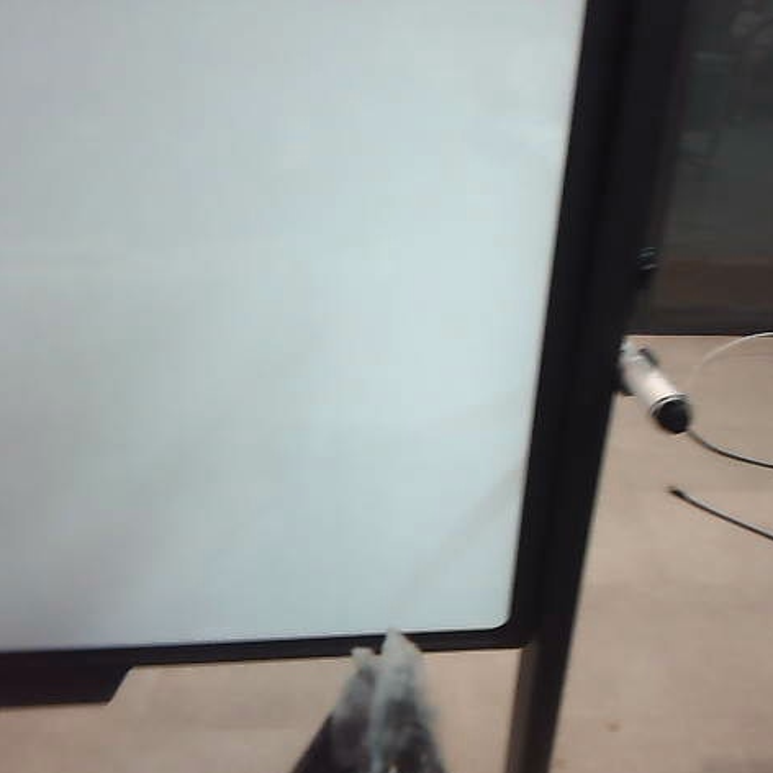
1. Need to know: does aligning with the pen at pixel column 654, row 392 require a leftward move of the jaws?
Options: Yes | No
No
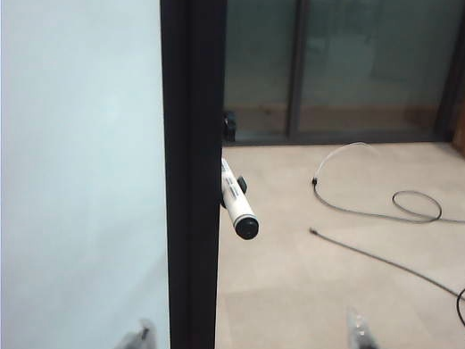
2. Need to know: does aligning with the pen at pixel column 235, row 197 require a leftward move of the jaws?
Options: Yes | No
Yes
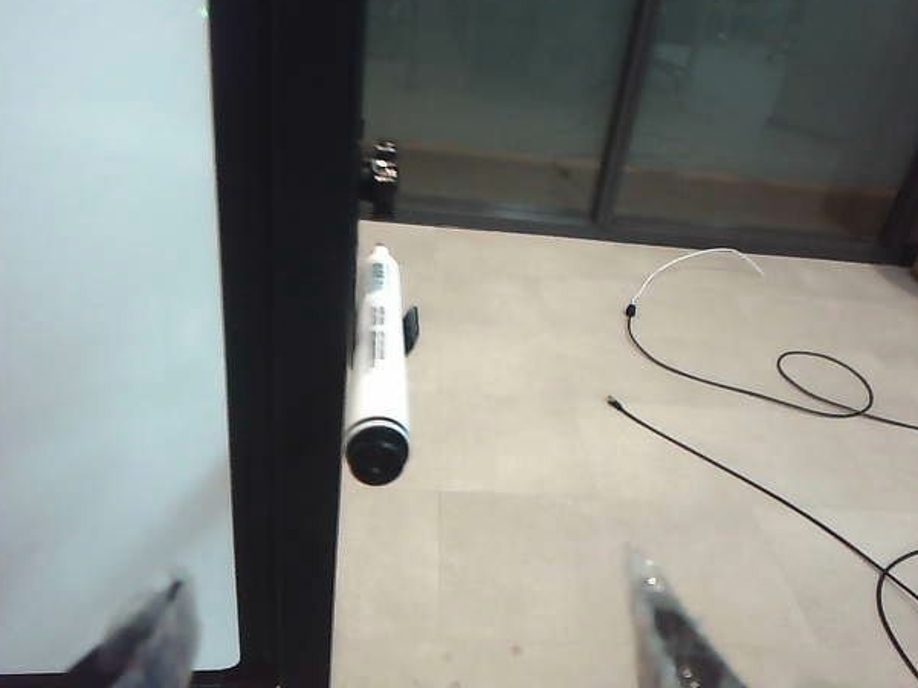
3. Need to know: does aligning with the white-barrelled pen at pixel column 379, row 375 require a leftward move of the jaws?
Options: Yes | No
Yes
